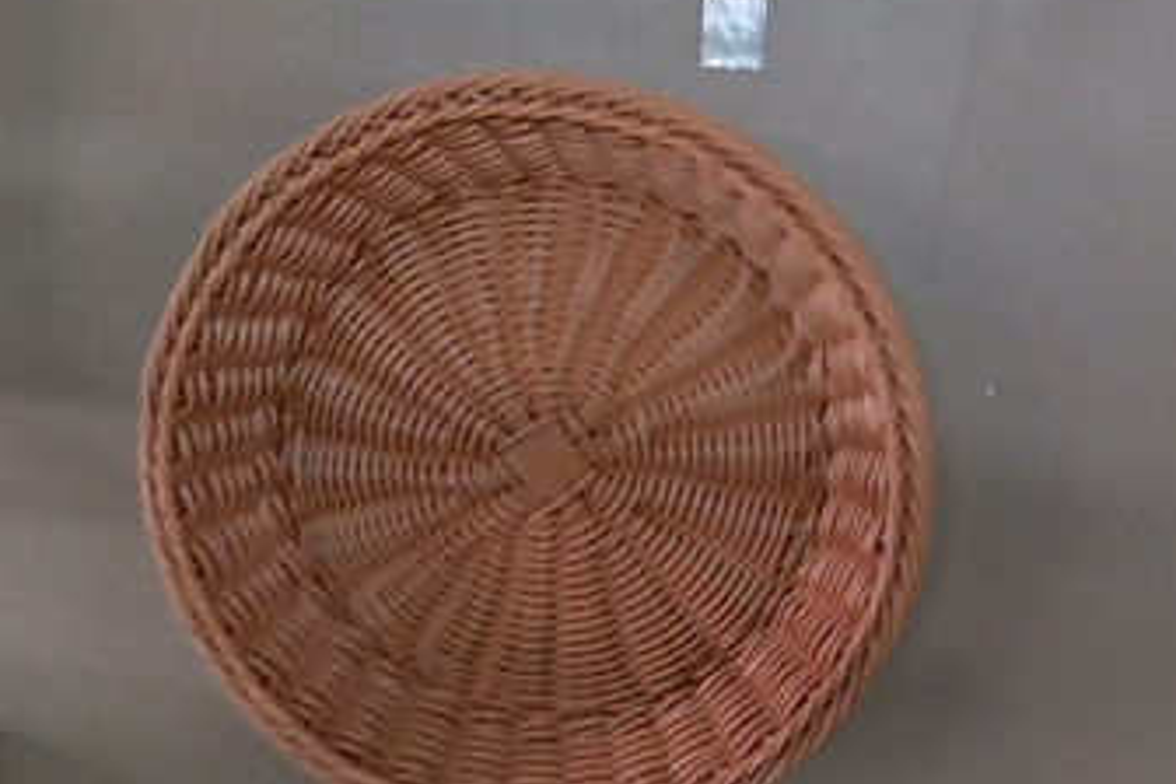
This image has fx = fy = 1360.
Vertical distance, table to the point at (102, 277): 0.0 cm.
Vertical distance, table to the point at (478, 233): 1.5 cm.
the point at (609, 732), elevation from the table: 2.2 cm.
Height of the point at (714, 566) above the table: 1.6 cm.
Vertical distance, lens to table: 55.2 cm.
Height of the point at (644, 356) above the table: 1.5 cm.
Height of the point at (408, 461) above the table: 1.5 cm.
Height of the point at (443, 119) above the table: 5.8 cm.
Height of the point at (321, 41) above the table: 0.0 cm.
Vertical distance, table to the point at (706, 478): 1.5 cm.
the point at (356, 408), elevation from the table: 1.5 cm.
